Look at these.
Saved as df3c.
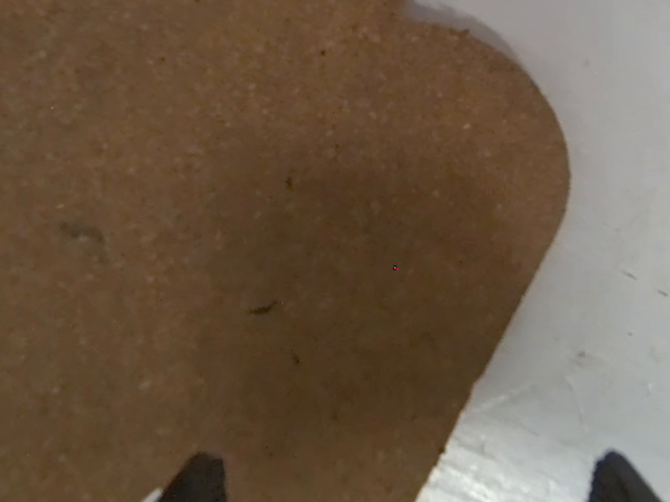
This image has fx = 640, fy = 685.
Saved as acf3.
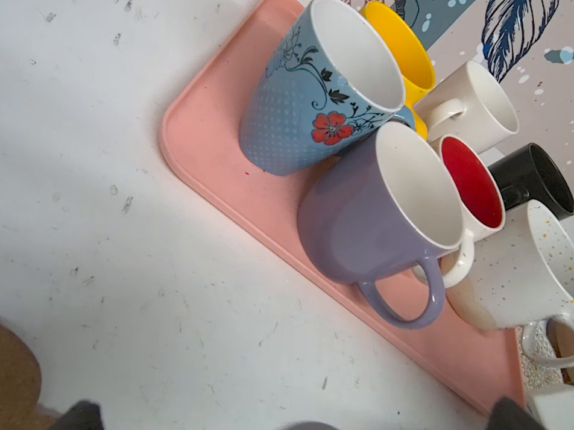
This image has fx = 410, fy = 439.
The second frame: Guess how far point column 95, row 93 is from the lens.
24.6cm
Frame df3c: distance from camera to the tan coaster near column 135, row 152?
10.4cm
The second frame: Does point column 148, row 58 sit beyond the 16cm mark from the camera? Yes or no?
yes
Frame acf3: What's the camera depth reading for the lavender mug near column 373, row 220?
24.6cm
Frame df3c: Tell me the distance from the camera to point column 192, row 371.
11.5cm
